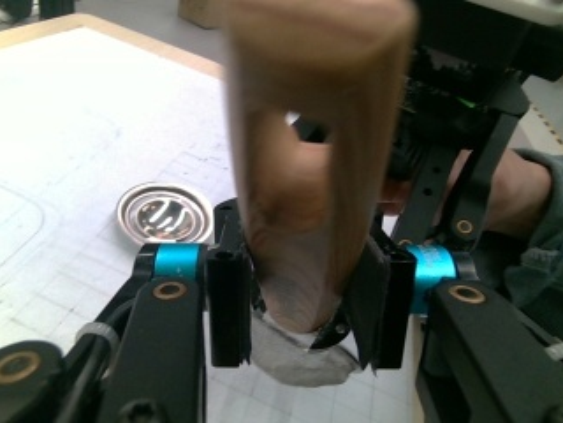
Q1. From the camera's point of view, which is nearer: the handle at x=307, y=159 or the spot at x=36, y=201?
A1. the handle at x=307, y=159

Q2. What is the distance between the camera and the spot at x=11, y=141? In centimetres, please.
A2. roughly 31.1 centimetres

Q3. How far apart are the spot at x=544, y=113 and the spot at x=131, y=18 in real space, point to point? In centimetres, please.
A3. roughly 335.5 centimetres

Q4. The spot at x=544, y=113 or the spot at x=48, y=265: which one is nearer the camera?
A4. the spot at x=48, y=265

